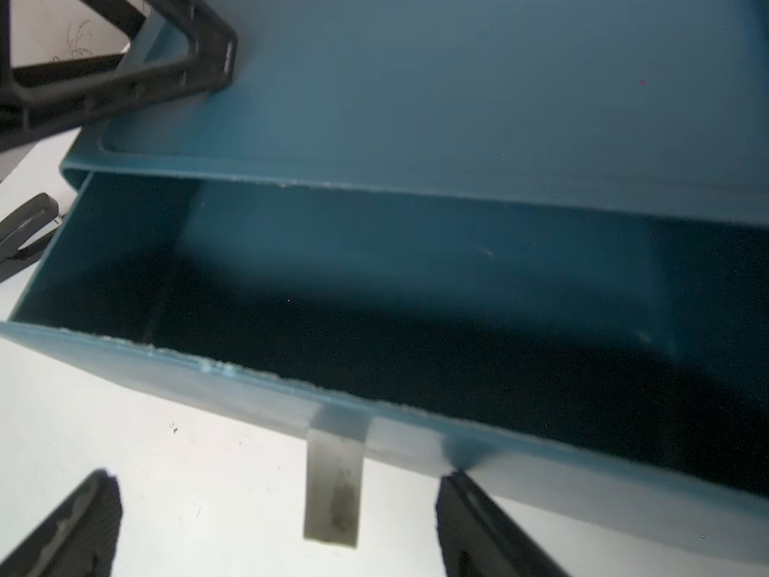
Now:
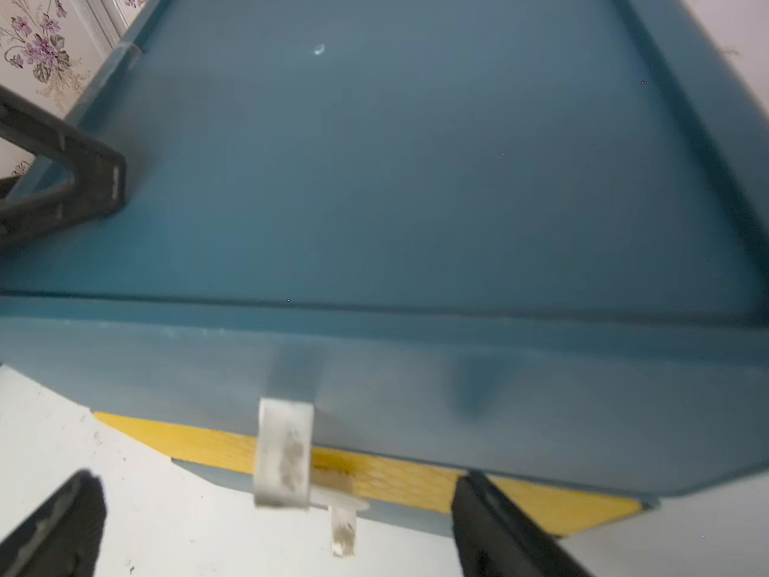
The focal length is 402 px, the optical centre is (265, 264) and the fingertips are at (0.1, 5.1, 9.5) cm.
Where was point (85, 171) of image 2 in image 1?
[205, 44]
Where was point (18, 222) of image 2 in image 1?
[150, 85]
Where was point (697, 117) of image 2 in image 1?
out of view
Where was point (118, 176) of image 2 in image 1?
[230, 52]
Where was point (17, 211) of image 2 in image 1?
[152, 73]
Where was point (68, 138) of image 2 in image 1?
[196, 9]
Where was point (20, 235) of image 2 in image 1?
[151, 97]
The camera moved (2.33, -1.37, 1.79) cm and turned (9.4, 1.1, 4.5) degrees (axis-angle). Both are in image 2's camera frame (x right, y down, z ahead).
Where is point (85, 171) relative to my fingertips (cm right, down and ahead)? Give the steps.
Match in image 1: (205, 44)
Lens distortion: small
With the camera's turn undone = (205, 44) rotated by (-9.4, -1.1, -4.5) degrees = (188, 128)
Parallax in x = 188 - 85 = 103 px
Pixels from centre = 188 - 265 = -77 px
Depth = (focal length * move right - pixels from centre * move ahead) / parallax = (402 * 2.33 - (-77) * 1.79) / 103 = (936.66 - (-137.83)) / 103 = 1074.49 / 103 = 10.4 cm
Right of the camera ≈ -4.7 cm
Down from the camera ≈ -2.2 cm
From the fingertips = (right, down, depth) - fingertips = (-4.7, -2.2, 10.4) - (0.1, 5.1, 9.5) = (-4.8, -7.3, 0.9) cm
Between the fingers? no
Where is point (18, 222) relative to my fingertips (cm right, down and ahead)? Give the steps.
Match in image 1: (150, 85)
Lens distortion: small
With the camera's turn undone = (150, 85) rotated by (-9.4, -1.1, -4.5) degrees = (138, 168)
Parallax in x = 138 - 18 = 120 px
Pixels from centre = 138 - 265 = -127 px
Depth = (focal length * move right - pixels from centre * move ahead) / parallax = (402 * 2.33 - (-127) * 1.79) / 120 = (936.66 - (-227.33)) / 120 = 1163.99 / 120 = 9.7 cm
Right of the camera = (x - centre x) * depth / focal length = (18 - 265) * 9.7 / 402 = -6.0 cm
Down from the camera = (y - centre y) * depth / focal length = (222 - 264) * 9.7 / 402 = -1.0 cm
From the fingertips = (right, down, depth) - fingertips = (-6.0, -1.0, 9.7) - (0.1, 5.1, 9.5) = (-6.1, -6.1, 0.2) cm
Between the fingers? no
